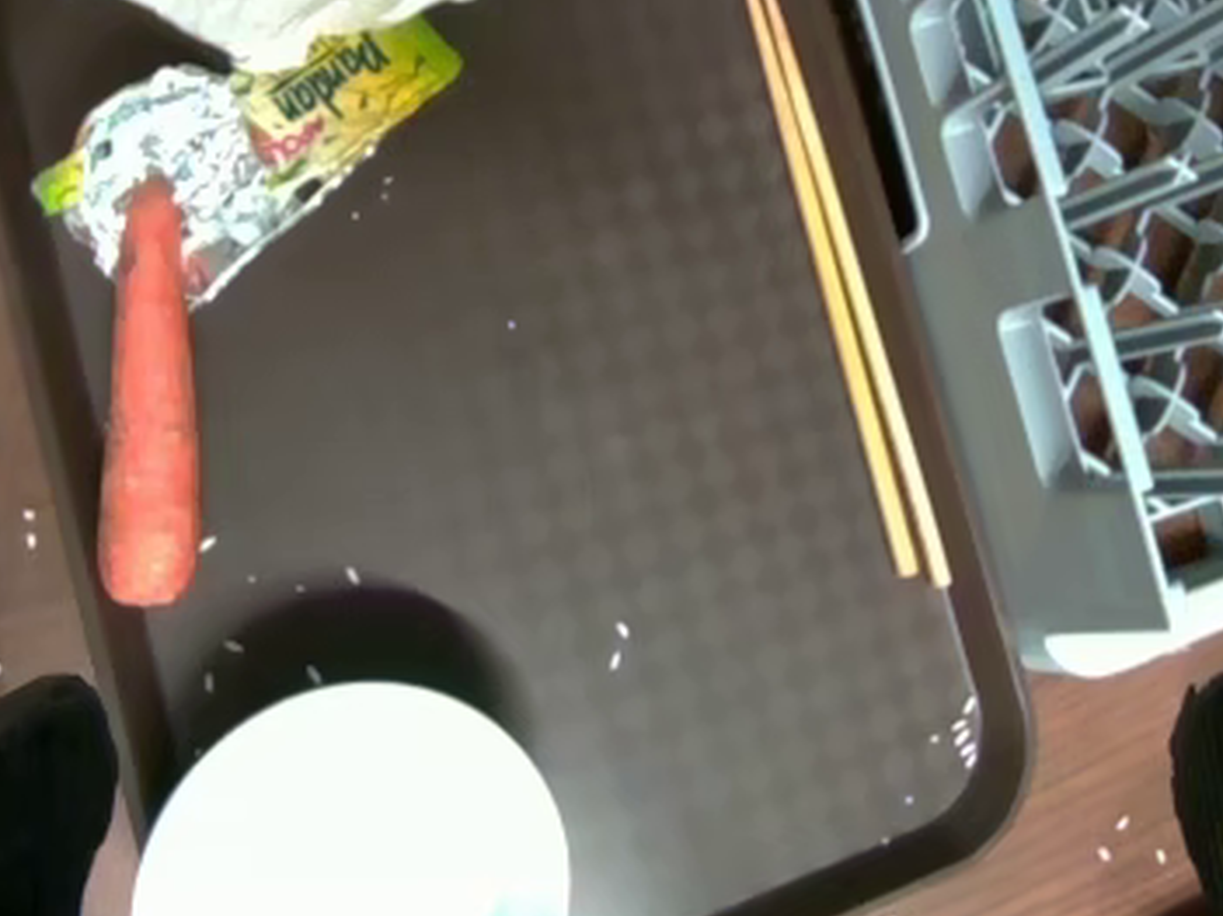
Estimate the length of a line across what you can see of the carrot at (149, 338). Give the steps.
Real size ≈ 13.1 cm
Edge pixels: (149, 182), (149, 604)
Apparent size = 604 - 182 = 422 px
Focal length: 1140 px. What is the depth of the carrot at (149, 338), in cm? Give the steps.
Distance = focal length × real size / apparent size = 1140 × 13.1 / 422 = 35.4 cm
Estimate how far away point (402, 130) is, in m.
0.398
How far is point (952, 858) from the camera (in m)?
0.404
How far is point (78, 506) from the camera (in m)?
0.353
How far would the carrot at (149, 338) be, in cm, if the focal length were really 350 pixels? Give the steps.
Distance = focal length × real size / apparent size = 350 × 13.1 / 422 = 10.9 cm
